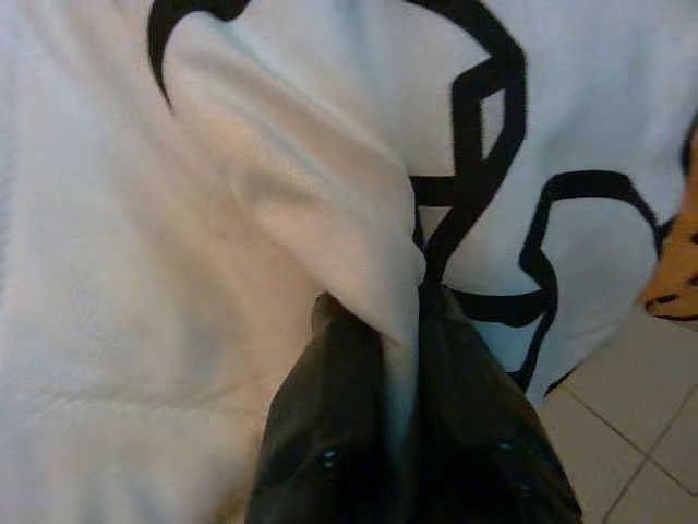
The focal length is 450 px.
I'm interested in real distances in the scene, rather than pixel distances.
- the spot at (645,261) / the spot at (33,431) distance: 14.3 centimeters
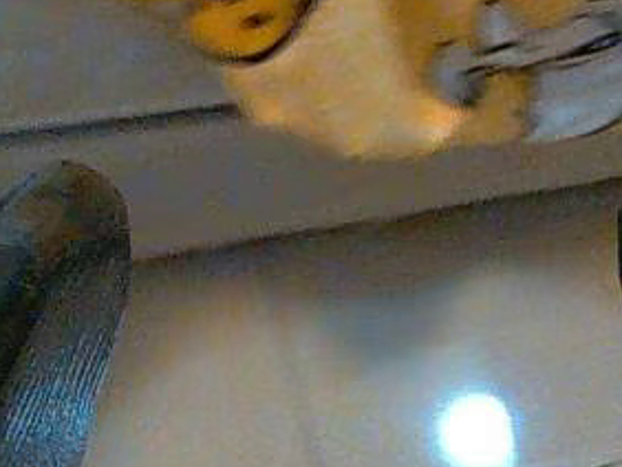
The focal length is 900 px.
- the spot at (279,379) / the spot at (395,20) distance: 36.9 centimeters
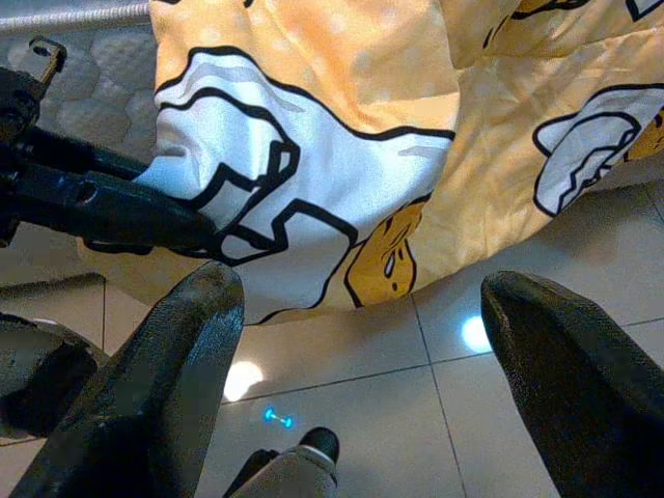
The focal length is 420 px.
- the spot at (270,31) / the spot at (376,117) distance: 7.5 centimeters
